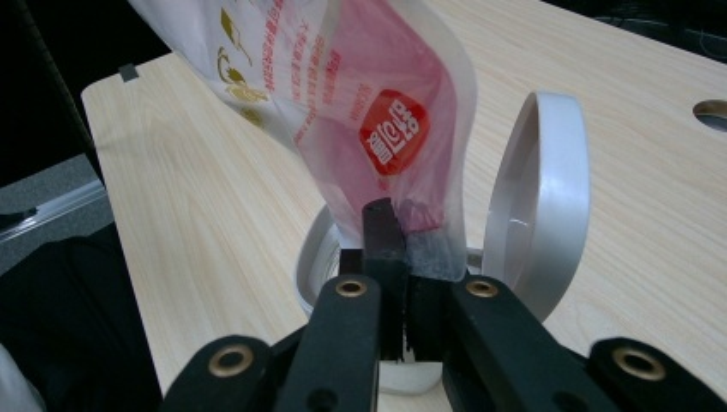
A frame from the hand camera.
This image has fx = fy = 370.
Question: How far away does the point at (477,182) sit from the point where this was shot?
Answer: 32.3 cm

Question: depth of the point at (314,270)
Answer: 17.9 cm

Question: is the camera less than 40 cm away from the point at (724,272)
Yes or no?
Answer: Yes

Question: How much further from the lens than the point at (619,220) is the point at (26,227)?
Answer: 91.0 cm

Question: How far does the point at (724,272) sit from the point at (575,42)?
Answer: 30.7 cm

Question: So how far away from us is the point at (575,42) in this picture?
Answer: 44.1 cm

